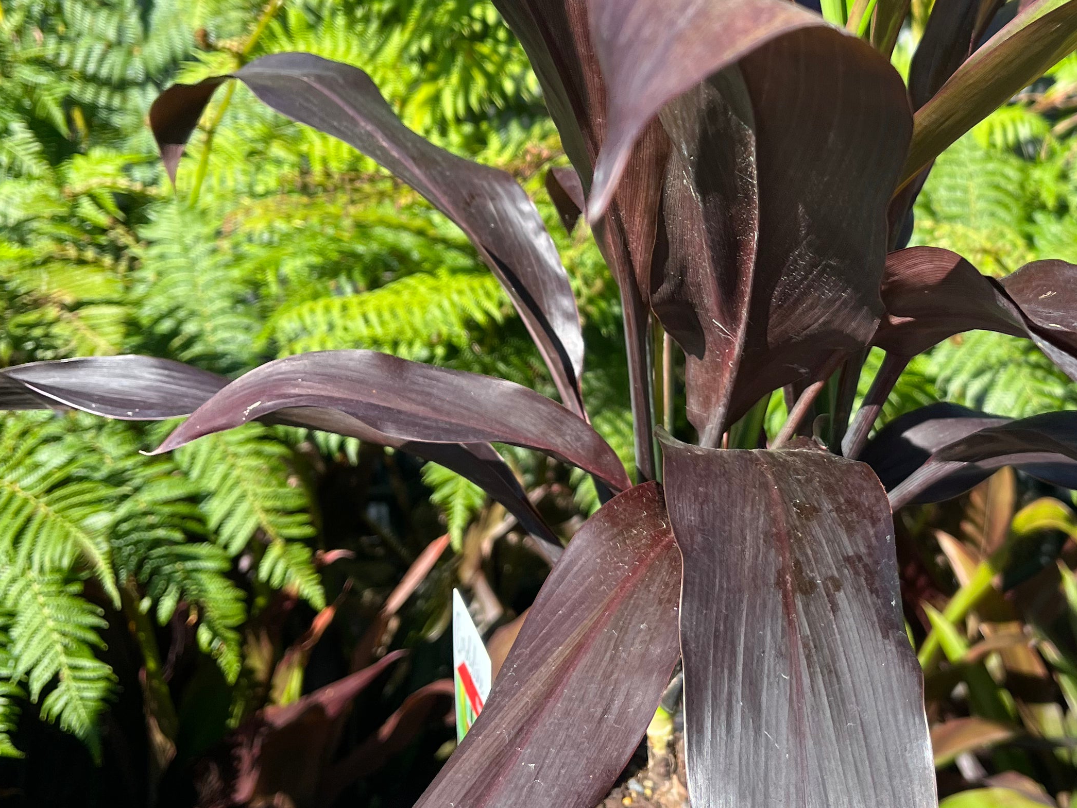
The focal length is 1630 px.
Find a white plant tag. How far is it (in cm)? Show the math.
Position in the image: (469, 668)
Edge pixels: (457, 589), (463, 735)
Apparent size = sqrt((463 - 457)**2 + (735 - 589)**2) = 146 px
Actual size ~ 7.1 cm
Distance = focal length * actual size / apparent size = 1630 * 7.1 / 146 = 79.3 cm
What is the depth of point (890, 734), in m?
0.556
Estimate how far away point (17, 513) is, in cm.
109.3
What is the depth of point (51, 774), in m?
1.231
